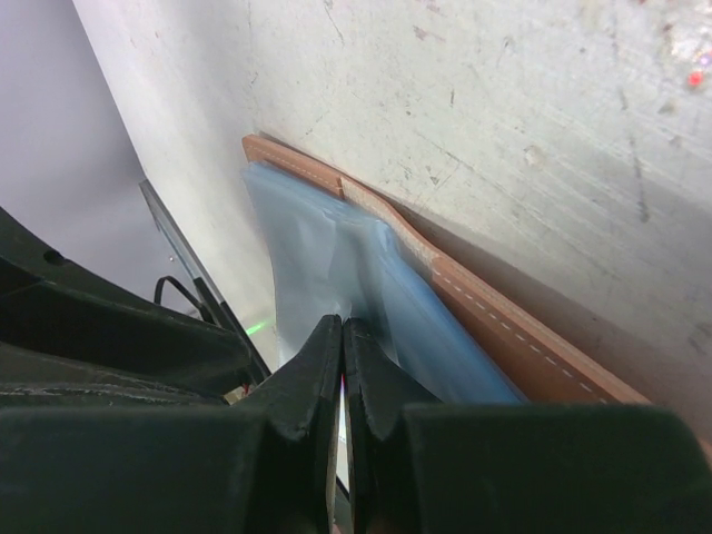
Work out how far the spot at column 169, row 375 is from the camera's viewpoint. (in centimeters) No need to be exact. around 19 centimeters
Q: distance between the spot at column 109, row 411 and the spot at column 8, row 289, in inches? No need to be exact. around 7 inches
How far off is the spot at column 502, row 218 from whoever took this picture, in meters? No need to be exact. around 0.08 meters
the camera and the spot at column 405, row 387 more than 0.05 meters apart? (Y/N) Y
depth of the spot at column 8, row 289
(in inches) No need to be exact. around 7 inches
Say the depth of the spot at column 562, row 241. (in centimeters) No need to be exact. around 7 centimeters
